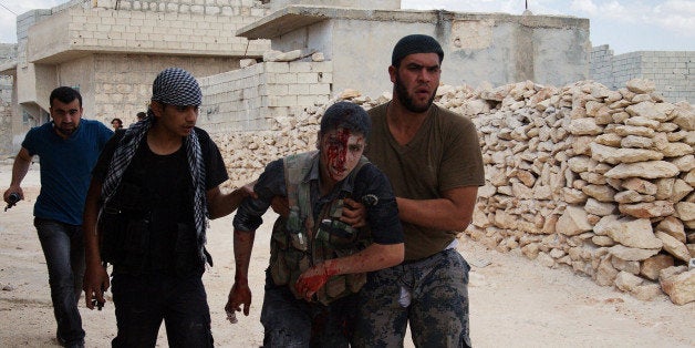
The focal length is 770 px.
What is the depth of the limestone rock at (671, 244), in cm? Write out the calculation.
Endpoints: (655, 233), (692, 259)
Real size ≈ 37.6 cm
Size in the image = √((692 - 655)² + (259 - 233)²) = 45 px
Depth = focal length · real size / size in the image = 770 · 37.6 / 45 = 643.4 cm
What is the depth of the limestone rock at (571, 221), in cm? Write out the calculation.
Endpoints: (555, 226), (592, 226)
Real size ≈ 35.2 cm
Size in the image = 592 - 555 = 37 px
Depth = focal length · real size / size in the image = 770 · 35.2 / 37 = 732.5 cm
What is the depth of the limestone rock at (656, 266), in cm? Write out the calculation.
Endpoints: (643, 277), (668, 255)
Real size ≈ 28.4 cm
Size in the image = √((668 - 643)² + (277 - 255)²) = 33 px
Depth = focal length · real size / size in the image = 770 · 28.4 / 33 = 662.7 cm
